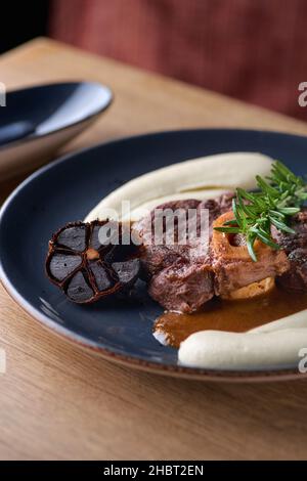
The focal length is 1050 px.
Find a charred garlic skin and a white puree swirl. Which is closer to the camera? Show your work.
Charred garlic skin: pixel (90, 262), depth ≈ 61.0 cm
White puree swirl: pixel (185, 183), depth ≈ 70.8 cm
Depths: 61.0 < 70.8
Answer: charred garlic skin
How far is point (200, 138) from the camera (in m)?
0.77
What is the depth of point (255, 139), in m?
0.77
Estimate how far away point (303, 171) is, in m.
0.74
